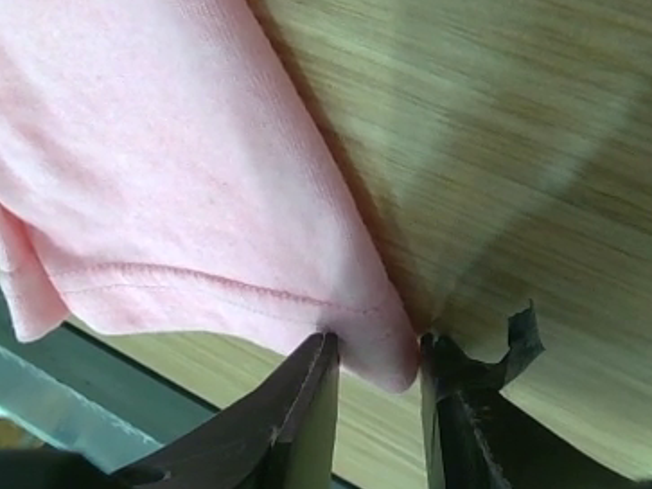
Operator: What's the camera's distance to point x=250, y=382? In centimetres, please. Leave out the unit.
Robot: 24.3
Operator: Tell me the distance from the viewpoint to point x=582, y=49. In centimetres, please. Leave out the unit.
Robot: 7.6
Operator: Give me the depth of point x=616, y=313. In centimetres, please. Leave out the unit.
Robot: 10.6
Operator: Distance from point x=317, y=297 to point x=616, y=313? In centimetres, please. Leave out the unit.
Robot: 6.0
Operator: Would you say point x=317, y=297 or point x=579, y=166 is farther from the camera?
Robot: point x=317, y=297
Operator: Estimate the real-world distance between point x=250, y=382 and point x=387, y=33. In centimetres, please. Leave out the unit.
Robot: 17.3
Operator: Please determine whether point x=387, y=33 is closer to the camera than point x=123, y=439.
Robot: yes
